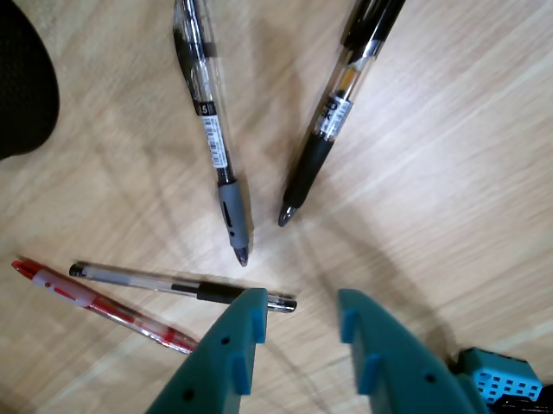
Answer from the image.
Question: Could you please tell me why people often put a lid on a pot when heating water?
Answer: A lid keeps heat and steam in, so the water boils faster.

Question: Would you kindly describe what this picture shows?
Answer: A gripper with two blue-grey fingers is above a light wooden surface with several pens scattered on it, along with a dark rounded object and a bright blue object at the edges.

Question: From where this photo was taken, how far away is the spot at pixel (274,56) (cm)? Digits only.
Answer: 10.6

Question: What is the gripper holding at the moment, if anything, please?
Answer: Nothing, its fingers are empty.

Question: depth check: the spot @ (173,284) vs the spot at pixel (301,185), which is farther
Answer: spot @ (173,284)

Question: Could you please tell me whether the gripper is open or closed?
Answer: The gripper is open, with a gap between its two fingers.

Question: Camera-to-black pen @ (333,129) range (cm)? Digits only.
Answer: 10.8

